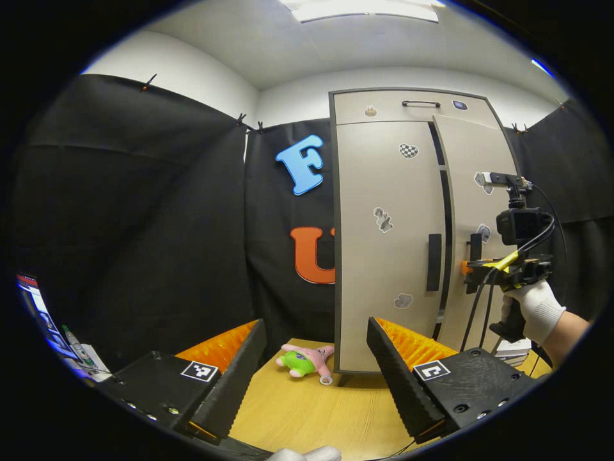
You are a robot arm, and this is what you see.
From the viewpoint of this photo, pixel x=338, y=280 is 476 mm away.
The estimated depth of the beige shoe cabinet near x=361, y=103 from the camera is 454 mm.
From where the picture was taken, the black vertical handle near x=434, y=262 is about 397 mm away.
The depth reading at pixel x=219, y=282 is 902 mm.
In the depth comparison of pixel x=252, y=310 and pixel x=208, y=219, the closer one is pixel x=208, y=219.
